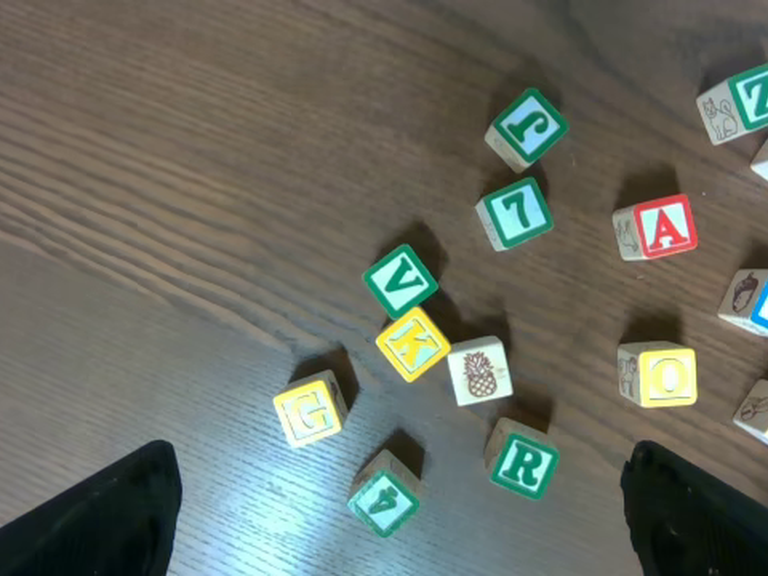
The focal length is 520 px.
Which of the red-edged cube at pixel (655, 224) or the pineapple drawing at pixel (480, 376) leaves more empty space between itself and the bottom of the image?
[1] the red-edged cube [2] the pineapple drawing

1

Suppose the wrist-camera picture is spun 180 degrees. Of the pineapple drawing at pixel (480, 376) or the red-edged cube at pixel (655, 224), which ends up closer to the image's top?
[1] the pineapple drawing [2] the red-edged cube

1

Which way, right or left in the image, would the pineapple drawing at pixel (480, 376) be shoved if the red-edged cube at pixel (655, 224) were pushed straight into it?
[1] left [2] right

1

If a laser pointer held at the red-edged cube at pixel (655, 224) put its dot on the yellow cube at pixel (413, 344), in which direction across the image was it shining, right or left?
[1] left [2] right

1

